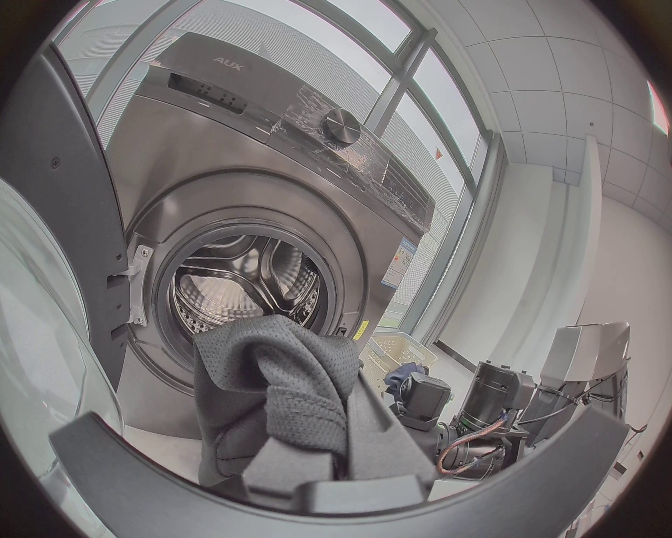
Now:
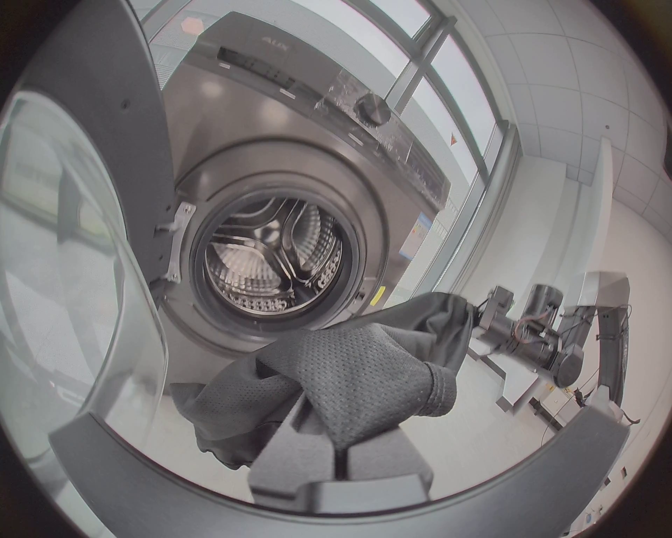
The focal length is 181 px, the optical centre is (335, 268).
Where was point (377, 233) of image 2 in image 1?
[354, 264]
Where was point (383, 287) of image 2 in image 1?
[366, 321]
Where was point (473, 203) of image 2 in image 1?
[462, 216]
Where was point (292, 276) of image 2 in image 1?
[274, 306]
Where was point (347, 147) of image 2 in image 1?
[313, 174]
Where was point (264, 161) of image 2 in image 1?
[219, 196]
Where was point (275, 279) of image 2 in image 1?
[258, 309]
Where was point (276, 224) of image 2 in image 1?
[255, 253]
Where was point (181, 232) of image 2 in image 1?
[141, 275]
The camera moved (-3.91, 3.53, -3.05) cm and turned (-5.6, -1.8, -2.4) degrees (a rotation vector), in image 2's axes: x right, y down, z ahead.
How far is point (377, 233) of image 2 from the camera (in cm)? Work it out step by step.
In image 1: (354, 264)
Lens distortion: small
Corrected for the turn = (354, 264) rotated by (5.6, 1.8, 2.4) degrees = (360, 247)
Shift in x = 360 - 377 = -17 px
Pixels from centre = 360 - 335 = 25 px
Depth = (focal length * move right - pixels from centre * move ahead) / shift = (181 * (-3.91) - 25 * (-3.05)) / (-17) = (-707.71 - (-76.25)) / (-17) = -631.46 / (-17) = 37.1 cm
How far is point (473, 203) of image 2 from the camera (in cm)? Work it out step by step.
In image 1: (462, 216)
Lens distortion: too large to triangulate
Depth by eye ≈ 170.5 cm
